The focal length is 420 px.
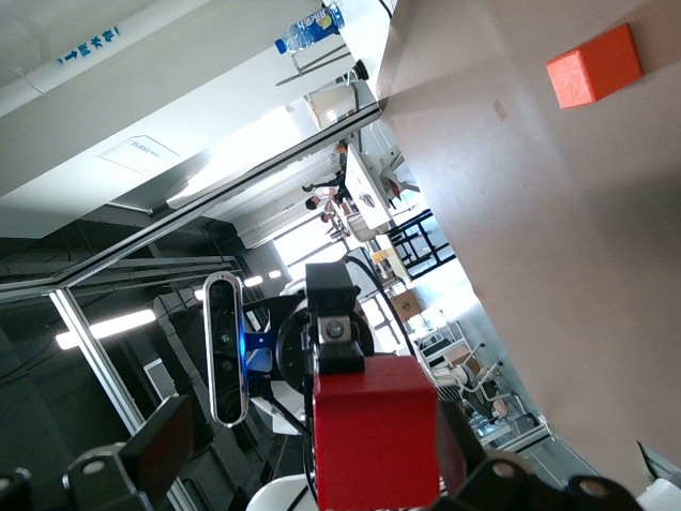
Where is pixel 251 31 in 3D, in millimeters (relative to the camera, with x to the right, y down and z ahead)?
(-496, -1242, 2295)

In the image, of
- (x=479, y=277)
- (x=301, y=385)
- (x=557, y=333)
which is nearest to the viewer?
(x=301, y=385)

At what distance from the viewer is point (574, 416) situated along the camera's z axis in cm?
99.4

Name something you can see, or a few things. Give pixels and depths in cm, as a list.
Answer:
- orange block (595, 66): 34.9 cm

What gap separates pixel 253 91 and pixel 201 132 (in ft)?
1.534

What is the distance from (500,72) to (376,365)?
0.492 metres

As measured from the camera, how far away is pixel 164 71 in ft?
7.505

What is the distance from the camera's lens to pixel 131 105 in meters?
2.309

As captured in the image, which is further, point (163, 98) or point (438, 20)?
point (163, 98)

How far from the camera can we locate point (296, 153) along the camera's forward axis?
127.4 centimetres

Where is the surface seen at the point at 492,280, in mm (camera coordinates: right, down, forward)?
(395, 64, 1075)

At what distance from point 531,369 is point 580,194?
76.1 centimetres

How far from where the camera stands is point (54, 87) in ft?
7.366

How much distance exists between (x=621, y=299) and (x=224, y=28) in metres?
2.387

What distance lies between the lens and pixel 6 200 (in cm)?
241.2

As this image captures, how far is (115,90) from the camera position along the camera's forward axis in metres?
2.282

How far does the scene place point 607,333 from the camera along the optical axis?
64.2 cm
